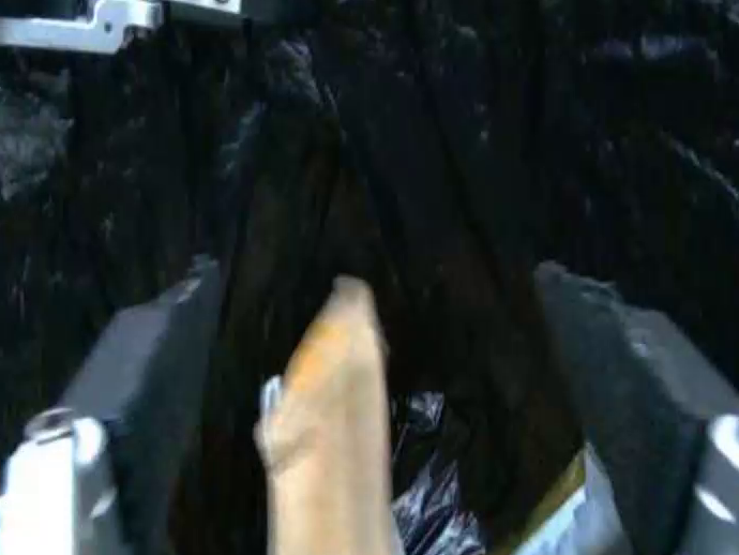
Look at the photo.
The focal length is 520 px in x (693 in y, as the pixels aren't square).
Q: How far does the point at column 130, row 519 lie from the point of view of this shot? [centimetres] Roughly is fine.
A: 9 centimetres.
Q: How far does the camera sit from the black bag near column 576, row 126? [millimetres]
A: 212 millimetres.
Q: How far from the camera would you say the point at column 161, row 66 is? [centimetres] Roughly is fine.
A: 21 centimetres.
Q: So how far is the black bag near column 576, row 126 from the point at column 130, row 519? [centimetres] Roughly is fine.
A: 19 centimetres.
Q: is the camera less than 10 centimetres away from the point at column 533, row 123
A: No.
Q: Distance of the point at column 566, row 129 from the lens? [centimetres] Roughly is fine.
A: 22 centimetres.
